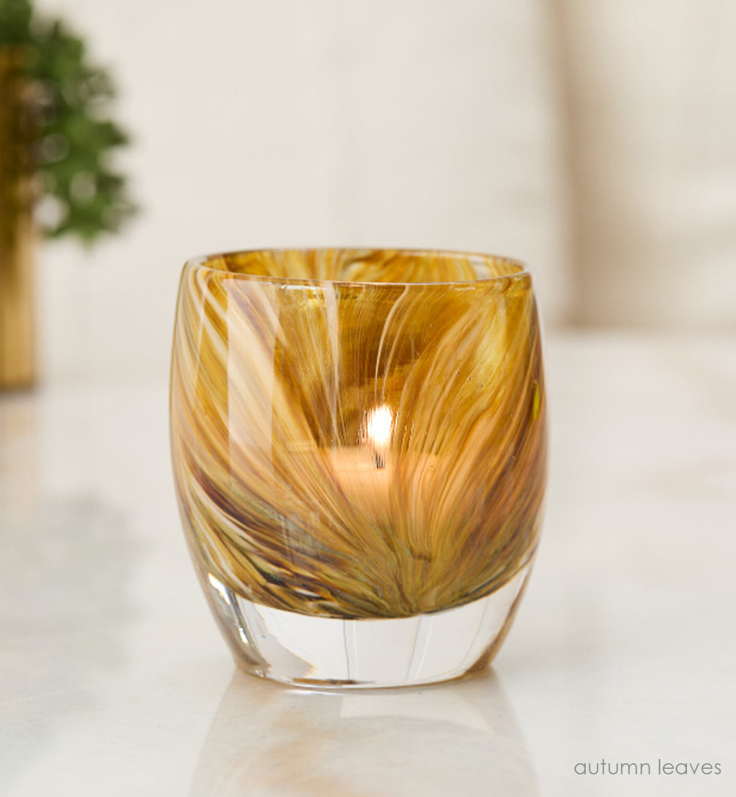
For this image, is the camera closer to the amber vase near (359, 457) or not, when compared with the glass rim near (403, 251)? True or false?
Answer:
true
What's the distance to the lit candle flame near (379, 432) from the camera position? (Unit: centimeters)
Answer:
33.0
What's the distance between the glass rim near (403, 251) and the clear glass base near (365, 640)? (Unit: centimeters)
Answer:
9.8
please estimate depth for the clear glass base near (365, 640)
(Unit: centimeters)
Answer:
33.9
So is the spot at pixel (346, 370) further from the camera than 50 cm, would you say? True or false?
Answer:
false
